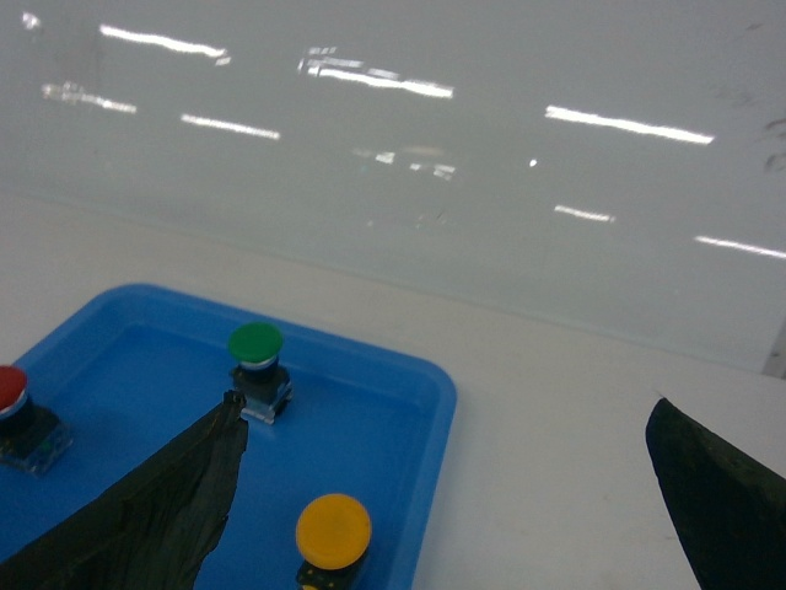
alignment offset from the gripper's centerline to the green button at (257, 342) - 0.112 m to the left, then 0.125 m down
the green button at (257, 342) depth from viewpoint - 0.348 m
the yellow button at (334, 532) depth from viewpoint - 0.254 m
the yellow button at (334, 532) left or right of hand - Left
